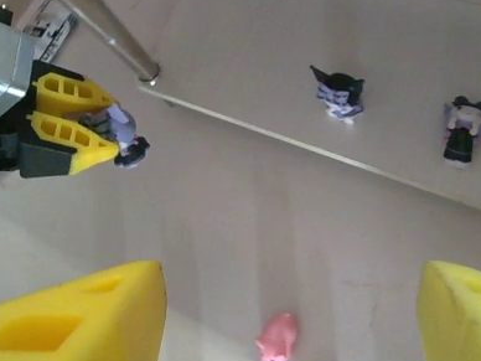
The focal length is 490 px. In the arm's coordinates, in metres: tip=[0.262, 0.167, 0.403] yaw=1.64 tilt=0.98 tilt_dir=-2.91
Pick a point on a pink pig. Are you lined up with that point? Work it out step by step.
Pink pig: at (279, 336)
Going straight down, the gripper lands at: (393, 352)
Error right in the picture: about -0.098 m
Error up in the picture: about 0.012 m
Picture right, in the arm's axes = (cos(yaw), sin(yaw)) = (cos(1.64), sin(1.64)) = (-0.069, 0.998)
Picture up, in the arm's axes = (-sin(yaw), cos(yaw)) = (-0.998, -0.069)
Move = error right * picture right + error up * picture up = -0.098 * (-0.069, 0.998) + 0.012 * (-0.998, -0.069) = (-0.005, -0.099) m
New position = tip + move = (0.262, 0.167) + (-0.005, -0.099) = (0.257, 0.068) m
Distance to move = sqrt((-0.005)^2 + (-0.099)^2) = 0.099 m
Lined up (within 0.02 m)? 0.099 >= 0.02, so no
